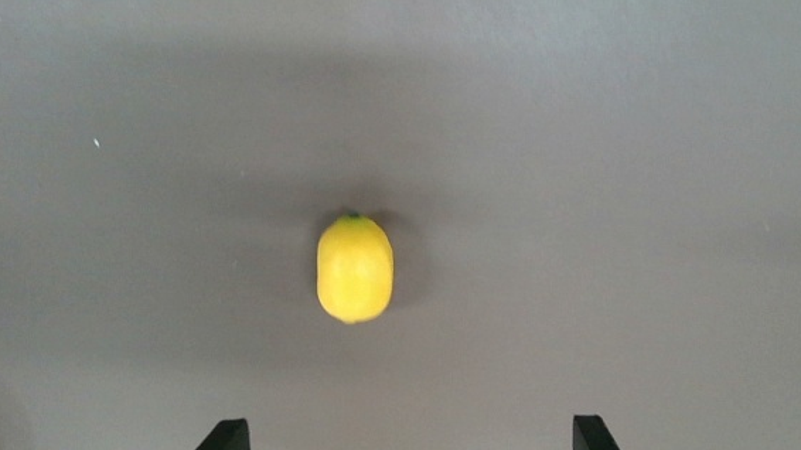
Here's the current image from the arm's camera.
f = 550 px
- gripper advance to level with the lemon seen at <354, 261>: 26cm
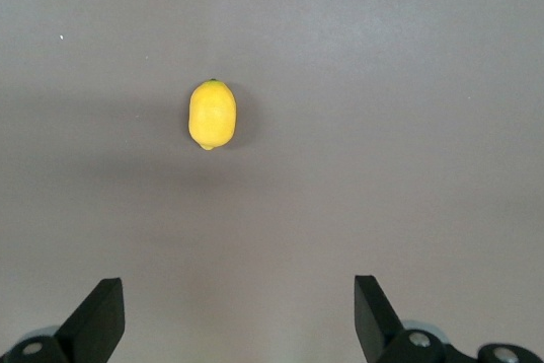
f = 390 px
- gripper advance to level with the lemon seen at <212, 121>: 34cm
